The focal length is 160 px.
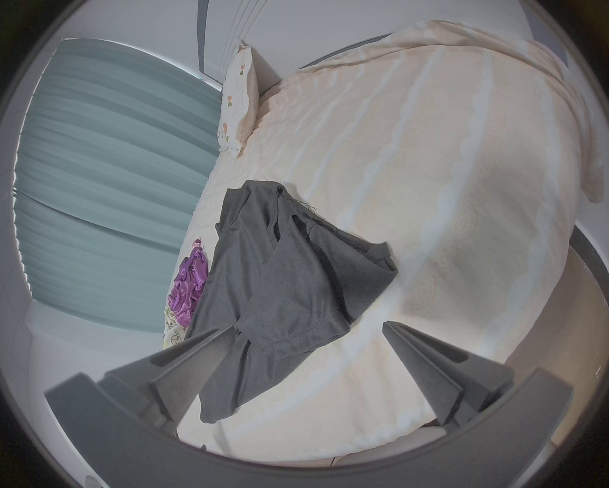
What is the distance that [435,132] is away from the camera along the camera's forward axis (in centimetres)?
10.9

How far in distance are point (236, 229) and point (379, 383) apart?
0.348 metres

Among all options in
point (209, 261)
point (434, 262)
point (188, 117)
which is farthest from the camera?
point (188, 117)

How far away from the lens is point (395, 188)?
13.2 centimetres

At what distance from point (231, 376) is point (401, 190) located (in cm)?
35.8

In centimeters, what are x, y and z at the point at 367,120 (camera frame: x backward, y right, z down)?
(-17.6, 8.3, -16.2)

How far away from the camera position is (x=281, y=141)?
0.330 metres

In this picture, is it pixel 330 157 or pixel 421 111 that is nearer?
pixel 421 111

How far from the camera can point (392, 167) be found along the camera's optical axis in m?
0.138

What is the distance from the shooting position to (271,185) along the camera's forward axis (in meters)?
0.270

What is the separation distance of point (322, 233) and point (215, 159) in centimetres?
166.0

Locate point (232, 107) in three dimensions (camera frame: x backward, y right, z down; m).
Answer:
(-0.466, -0.261, -0.503)

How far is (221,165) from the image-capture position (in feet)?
2.639

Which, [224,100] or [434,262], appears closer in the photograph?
[434,262]

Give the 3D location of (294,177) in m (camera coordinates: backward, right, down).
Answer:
(-0.249, -0.014, -0.105)

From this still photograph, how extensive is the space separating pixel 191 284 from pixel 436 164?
60.4cm

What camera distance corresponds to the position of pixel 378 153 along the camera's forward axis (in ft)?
0.500

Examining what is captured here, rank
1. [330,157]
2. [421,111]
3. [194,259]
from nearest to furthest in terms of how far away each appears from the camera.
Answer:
[421,111] → [330,157] → [194,259]

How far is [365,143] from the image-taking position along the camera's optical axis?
16.8cm

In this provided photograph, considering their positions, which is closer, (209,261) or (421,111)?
(421,111)

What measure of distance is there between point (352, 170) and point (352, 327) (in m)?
0.160

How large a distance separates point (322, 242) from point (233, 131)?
0.615 metres

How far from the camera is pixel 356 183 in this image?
0.163 metres
